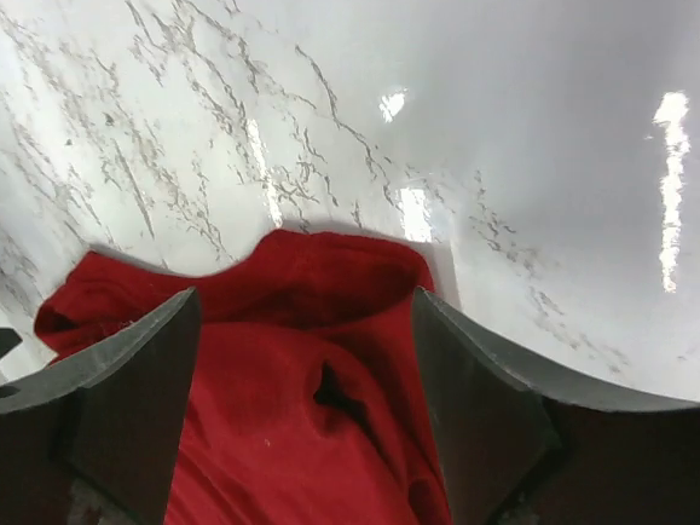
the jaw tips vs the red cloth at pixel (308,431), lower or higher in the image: higher
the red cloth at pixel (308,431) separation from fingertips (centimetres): 6.2
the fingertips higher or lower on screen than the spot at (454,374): higher
